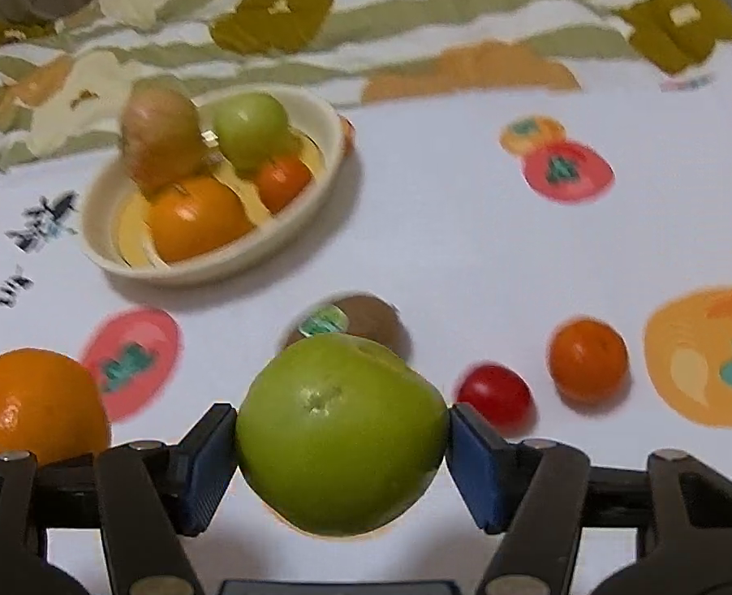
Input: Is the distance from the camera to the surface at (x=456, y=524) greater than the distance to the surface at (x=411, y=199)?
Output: No
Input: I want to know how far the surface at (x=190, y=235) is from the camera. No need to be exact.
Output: About 14 inches
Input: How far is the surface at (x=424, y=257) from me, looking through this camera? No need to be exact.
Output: About 14 inches
